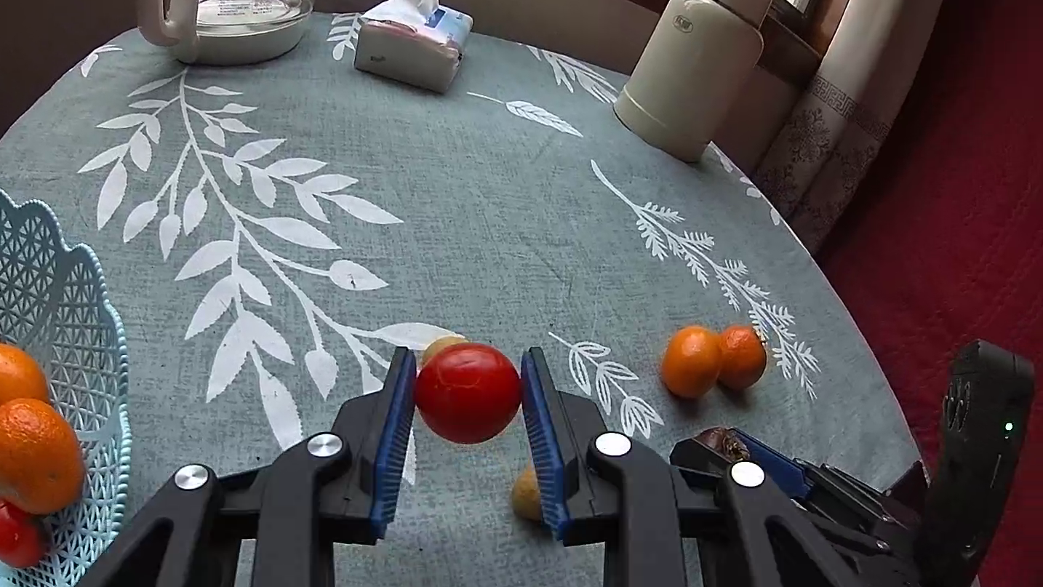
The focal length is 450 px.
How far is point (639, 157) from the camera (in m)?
0.41
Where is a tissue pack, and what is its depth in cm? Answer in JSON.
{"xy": [413, 37], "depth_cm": 36.1}
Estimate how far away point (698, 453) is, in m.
0.16
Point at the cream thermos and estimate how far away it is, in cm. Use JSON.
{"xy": [694, 55], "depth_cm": 39.8}
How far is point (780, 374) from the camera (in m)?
0.26
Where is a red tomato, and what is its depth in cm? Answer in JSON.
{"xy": [468, 401], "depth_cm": 11.0}
